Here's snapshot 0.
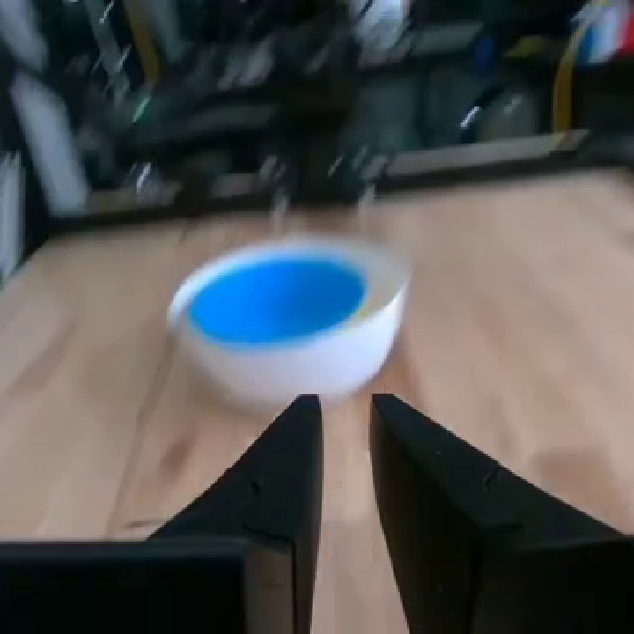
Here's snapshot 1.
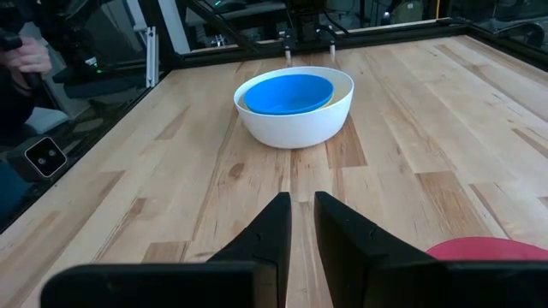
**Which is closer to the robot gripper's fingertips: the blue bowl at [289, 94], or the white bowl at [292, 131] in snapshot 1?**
The white bowl.

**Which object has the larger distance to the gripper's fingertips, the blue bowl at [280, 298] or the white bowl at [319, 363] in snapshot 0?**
The blue bowl.

